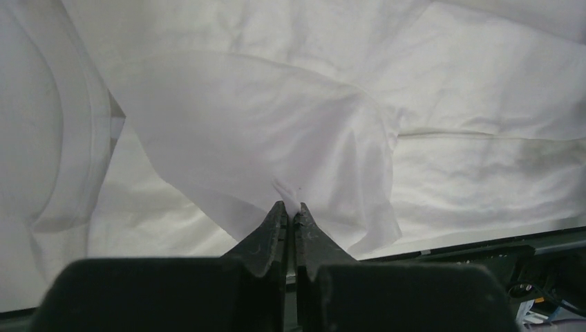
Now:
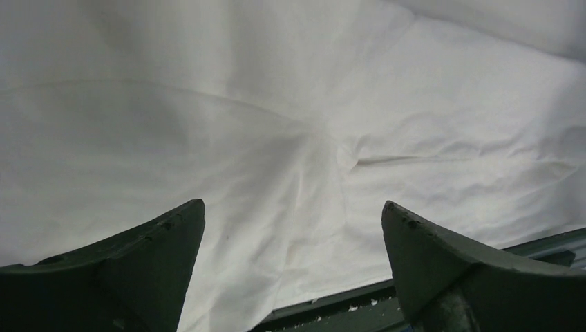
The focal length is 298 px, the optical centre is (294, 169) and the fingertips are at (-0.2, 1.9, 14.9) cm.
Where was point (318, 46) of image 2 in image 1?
[356, 21]
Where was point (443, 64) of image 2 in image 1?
[463, 42]
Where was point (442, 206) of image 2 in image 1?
[463, 183]
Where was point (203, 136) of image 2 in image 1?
[270, 98]
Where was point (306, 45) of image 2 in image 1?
[347, 20]
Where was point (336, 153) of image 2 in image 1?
[382, 118]
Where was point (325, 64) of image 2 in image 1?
[364, 37]
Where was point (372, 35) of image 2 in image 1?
[398, 13]
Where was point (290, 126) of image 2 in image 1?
[339, 89]
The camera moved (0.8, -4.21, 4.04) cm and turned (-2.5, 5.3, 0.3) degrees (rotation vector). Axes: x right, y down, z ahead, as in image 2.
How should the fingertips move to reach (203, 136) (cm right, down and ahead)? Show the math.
In image 1: (270, 98)
Lens distortion: small
Without the rotation = (270, 98) rotated by (2.5, -5.3, -0.3) degrees = (241, 83)
Shift in y = 83 - 136 = -53 px
Pixels from centre = 83 - 169 = -86 px
Depth = (focal length * move down - pixels from centre * move ahead) / shift = (298 * (-4.21) - (-86) * 4.04) / (-53) = (-1254.58 - (-347.44)) / (-53) = -907.14 / (-53) = 17.1 cm
Right of the camera = (x - centre x) * depth / focal length = (203 - 294) * 17.1 / 298 = -5.2 cm
Down from the camera = (y - centre y) * depth / focal length = (136 - 169) * 17.1 / 298 = -1.9 cm
Offset = (right, down, depth) - fingertips = (-5.2, -1.9, 17.1) - (-0.2, 1.9, 14.9) = (-5.0, -3.8, 2.2) cm
Between the fingers? no
